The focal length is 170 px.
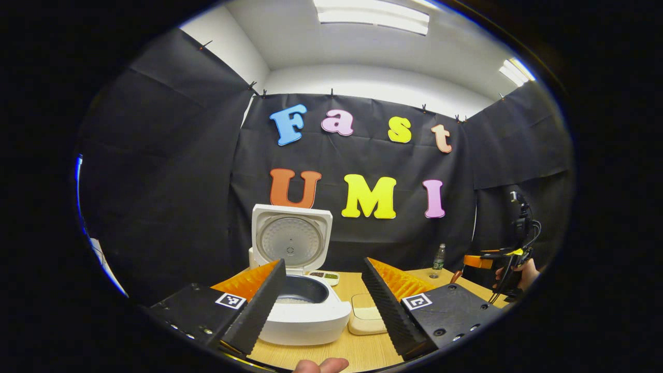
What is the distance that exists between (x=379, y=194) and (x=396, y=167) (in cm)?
22.6

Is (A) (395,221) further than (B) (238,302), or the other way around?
(A) (395,221)

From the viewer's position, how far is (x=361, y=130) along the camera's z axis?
981 mm

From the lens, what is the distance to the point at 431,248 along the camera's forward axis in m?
0.839

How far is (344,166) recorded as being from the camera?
0.961 m

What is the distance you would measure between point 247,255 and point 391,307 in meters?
1.016

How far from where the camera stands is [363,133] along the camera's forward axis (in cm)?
97.8

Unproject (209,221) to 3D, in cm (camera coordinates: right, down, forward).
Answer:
(-65.6, 19.6, 70.4)

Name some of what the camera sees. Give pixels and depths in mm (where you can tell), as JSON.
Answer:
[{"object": "rice cooker", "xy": [305, 313], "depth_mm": 217}, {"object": "small tray", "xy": [325, 276]}, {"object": "cream flat container", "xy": [366, 315]}, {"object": "dark inner pot", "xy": [300, 290], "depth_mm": 411}]

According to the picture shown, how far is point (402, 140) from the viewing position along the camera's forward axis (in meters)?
0.971

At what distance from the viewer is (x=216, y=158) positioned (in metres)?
0.752

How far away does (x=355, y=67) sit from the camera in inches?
55.30

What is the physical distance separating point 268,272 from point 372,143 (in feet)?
3.262

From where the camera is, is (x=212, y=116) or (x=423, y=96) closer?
(x=212, y=116)

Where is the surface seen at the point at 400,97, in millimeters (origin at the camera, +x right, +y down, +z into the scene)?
(648, -979, 1214)

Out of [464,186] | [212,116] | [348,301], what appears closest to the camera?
[348,301]

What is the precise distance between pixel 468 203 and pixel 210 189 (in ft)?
5.011

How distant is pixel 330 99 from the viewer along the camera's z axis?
100.9 cm
